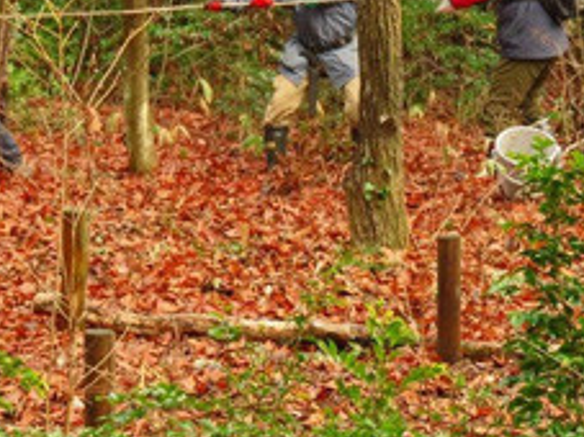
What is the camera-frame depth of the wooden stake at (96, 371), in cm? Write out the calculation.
Edges: (100, 327), (93, 426)
Actual size parallel to the image plane ≈ 37.6 cm
Apparent size = √((100 − 93)² + (426 − 327)²) = 99 px
Focal length ≈ 1530 px
Depth = focal length × actual size ÷ apparent size = 1530 × 37.6 ÷ 99 = 581.1 cm
